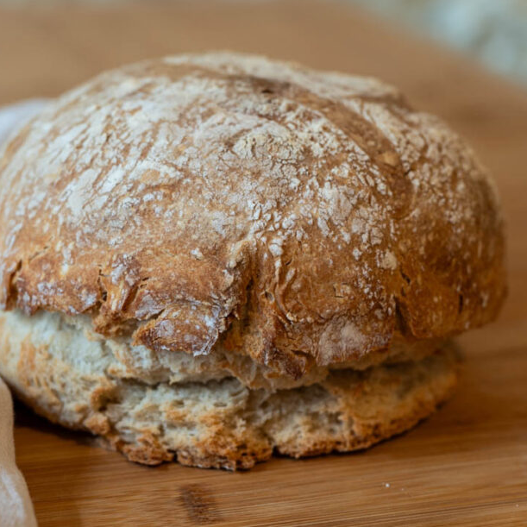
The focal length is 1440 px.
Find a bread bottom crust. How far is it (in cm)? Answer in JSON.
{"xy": [218, 405], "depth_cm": 55.9}
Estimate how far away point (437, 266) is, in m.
0.57
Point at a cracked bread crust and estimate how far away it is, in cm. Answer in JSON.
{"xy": [244, 211], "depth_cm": 54.0}
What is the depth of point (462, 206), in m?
0.58
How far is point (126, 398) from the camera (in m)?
0.57
